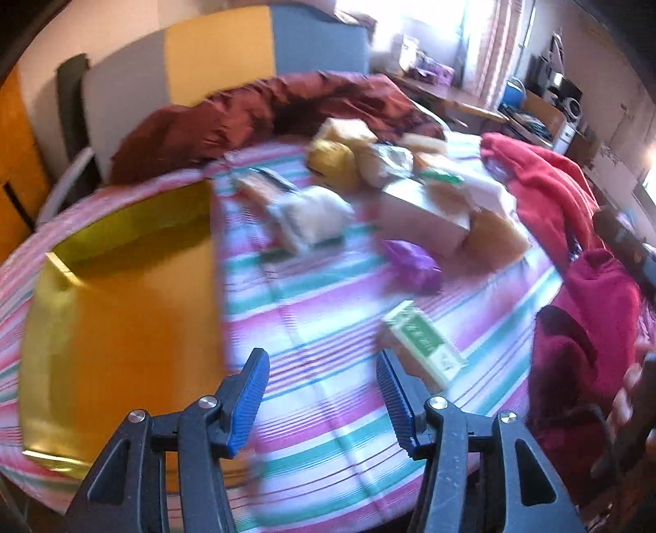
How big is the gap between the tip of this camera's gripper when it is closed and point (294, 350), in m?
0.08

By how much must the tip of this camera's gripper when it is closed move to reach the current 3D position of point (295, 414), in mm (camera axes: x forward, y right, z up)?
(47, -20, -65)

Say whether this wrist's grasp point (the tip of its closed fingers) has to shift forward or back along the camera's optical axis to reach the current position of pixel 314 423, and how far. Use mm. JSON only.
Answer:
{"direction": "forward", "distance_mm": 45}

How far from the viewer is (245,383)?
8.8cm

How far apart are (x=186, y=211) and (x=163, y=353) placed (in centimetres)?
15.9

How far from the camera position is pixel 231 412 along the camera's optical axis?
7.1 cm

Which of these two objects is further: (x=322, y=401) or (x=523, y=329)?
(x=523, y=329)

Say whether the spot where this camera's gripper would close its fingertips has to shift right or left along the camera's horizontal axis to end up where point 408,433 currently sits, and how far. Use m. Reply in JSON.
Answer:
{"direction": "right", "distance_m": 0.028}

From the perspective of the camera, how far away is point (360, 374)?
0.20 meters

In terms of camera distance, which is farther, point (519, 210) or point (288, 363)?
point (519, 210)

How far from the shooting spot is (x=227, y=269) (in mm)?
237

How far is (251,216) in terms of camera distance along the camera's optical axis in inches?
10.99

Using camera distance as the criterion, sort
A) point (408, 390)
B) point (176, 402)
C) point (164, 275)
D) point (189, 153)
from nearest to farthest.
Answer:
point (408, 390) < point (176, 402) < point (164, 275) < point (189, 153)

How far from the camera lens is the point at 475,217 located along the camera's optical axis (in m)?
0.26

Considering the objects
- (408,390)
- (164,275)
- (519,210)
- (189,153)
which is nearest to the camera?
(408,390)

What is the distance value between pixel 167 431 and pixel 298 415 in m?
0.13

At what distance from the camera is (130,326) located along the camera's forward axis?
19.9 cm

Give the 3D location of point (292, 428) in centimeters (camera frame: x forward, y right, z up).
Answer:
(17.2, -2.3, -10.9)

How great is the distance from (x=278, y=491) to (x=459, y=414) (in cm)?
16.2

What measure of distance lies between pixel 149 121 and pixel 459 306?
51.7 cm

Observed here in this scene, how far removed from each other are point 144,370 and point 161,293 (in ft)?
0.26

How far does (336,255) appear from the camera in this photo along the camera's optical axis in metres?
0.27

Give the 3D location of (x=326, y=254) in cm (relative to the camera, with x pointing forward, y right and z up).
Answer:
(26.3, 0.5, 3.4)

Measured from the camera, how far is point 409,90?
77.5 cm

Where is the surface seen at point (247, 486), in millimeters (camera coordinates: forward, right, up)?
(145, -59, -157)

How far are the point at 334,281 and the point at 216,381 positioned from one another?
14.4 cm

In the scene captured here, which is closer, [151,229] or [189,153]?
[151,229]
